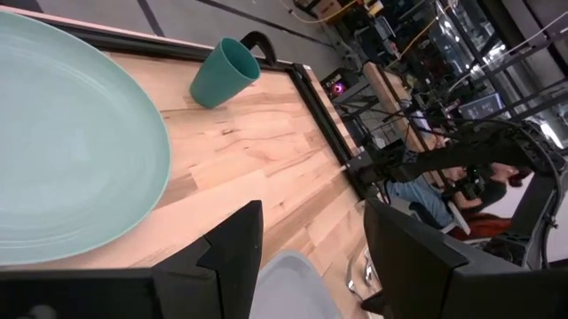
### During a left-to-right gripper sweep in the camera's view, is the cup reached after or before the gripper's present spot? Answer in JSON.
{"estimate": "before"}

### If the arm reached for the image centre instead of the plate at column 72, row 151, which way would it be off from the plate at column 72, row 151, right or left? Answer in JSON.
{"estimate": "right"}

